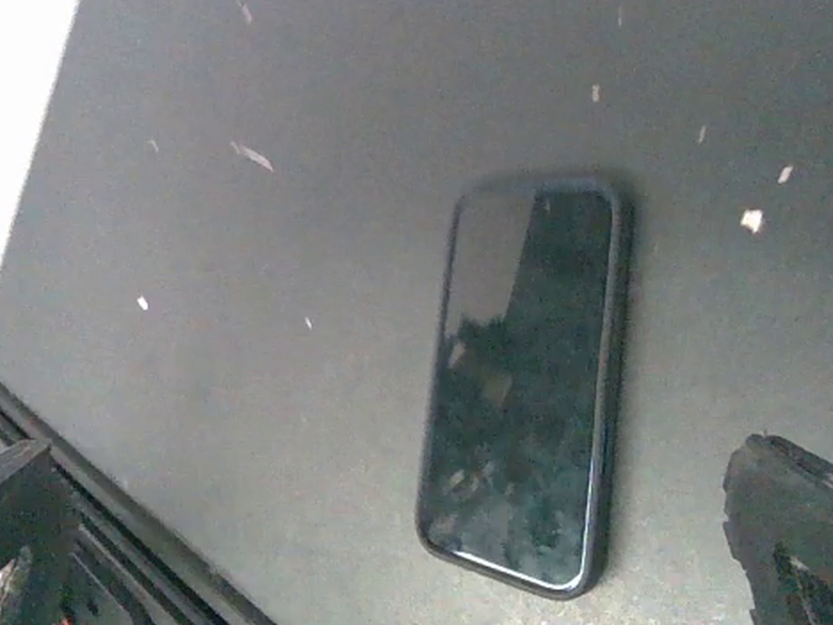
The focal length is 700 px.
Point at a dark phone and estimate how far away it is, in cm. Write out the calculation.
Pixel: (525, 369)
Edges: (506, 579), (539, 179)
Apparent span = √((539 − 506)² + (579 − 179)²) = 401 px
True span ≈ 15.6 cm
Distance = focal length × true span / apparent span = 700 × 15.6 / 401 = 27.2 cm
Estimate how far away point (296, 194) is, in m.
0.385
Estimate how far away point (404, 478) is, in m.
0.302
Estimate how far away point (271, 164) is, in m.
0.405
